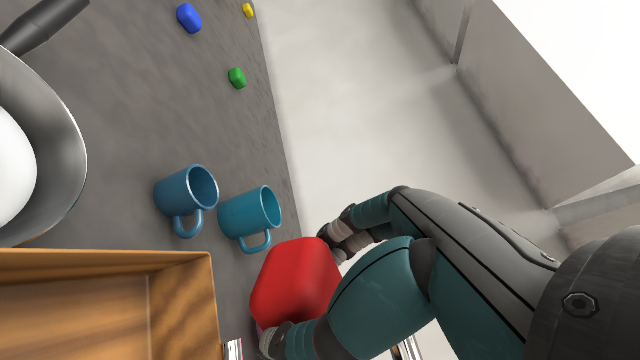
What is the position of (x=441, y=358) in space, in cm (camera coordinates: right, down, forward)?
(34.2, 50.2, 72.9)

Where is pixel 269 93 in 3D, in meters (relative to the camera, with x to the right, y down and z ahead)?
(-0.233, -0.399, 1.195)

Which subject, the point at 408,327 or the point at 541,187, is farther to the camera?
the point at 541,187

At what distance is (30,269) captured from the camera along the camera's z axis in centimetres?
17.7

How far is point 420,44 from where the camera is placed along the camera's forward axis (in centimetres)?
113.1

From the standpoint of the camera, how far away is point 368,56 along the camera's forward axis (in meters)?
1.189

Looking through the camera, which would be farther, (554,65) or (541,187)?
(541,187)

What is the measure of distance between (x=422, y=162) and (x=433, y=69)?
422 millimetres

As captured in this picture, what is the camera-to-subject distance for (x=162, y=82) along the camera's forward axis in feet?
1.529

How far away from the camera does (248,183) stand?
2.185ft

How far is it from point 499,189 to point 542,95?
31.3 centimetres

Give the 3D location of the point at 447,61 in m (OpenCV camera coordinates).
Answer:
(0.523, -0.486, 1.063)

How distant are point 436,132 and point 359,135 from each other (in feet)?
0.946

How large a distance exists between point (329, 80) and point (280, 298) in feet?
3.954

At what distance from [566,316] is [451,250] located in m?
0.030

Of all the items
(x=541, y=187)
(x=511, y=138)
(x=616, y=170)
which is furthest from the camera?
(x=511, y=138)

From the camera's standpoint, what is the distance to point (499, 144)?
89.0 cm

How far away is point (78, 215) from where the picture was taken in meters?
0.263

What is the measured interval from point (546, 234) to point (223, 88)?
102.2 centimetres

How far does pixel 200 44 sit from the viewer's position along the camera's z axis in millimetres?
668

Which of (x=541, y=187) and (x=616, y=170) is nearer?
(x=616, y=170)

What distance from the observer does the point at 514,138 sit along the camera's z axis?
2.661 ft

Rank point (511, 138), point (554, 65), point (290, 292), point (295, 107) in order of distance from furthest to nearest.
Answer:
point (295, 107)
point (511, 138)
point (554, 65)
point (290, 292)
